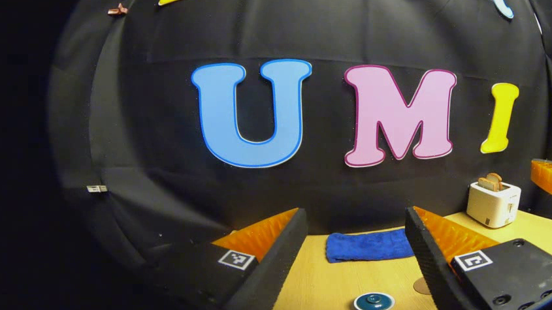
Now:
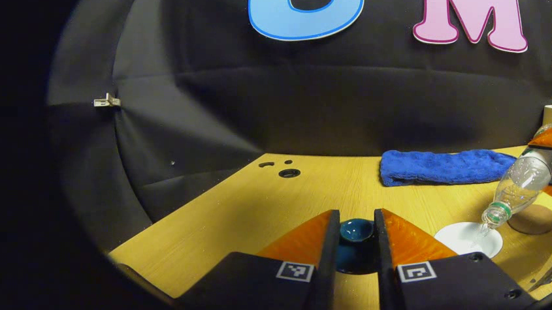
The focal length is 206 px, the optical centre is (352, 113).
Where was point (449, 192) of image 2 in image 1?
[376, 266]
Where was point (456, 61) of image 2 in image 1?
[384, 173]
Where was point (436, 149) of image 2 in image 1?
[372, 227]
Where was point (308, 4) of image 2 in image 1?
[253, 134]
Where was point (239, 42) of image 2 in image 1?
[198, 155]
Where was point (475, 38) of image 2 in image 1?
[400, 155]
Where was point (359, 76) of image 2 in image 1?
[301, 190]
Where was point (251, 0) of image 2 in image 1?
[202, 122]
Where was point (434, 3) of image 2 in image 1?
[365, 130]
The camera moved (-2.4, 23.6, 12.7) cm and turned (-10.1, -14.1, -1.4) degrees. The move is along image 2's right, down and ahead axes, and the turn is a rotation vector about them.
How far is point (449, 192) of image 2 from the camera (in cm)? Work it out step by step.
Same point in image 1: (376, 266)
Lens distortion: too large to triangulate
Depth ~ 33.3 cm
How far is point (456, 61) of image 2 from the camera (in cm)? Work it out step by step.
Same point in image 1: (384, 173)
Lens distortion: too large to triangulate
Depth ~ 42.0 cm
